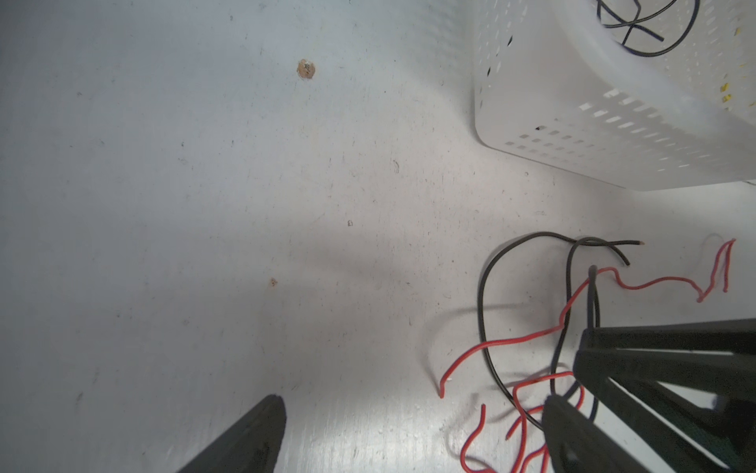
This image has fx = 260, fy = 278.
distance left right from fingers to the small crumb at (305, 69)? Round it.

6 cm left

Next target the white basket at (636, 122): what gripper-frame move gets the fingertips there? Round it.

11 cm right, 8 cm up, 8 cm forward

Would the gripper still be short of the small crumb at (305, 69) after advancing 20 cm in the direction it points? (Y/N)

N

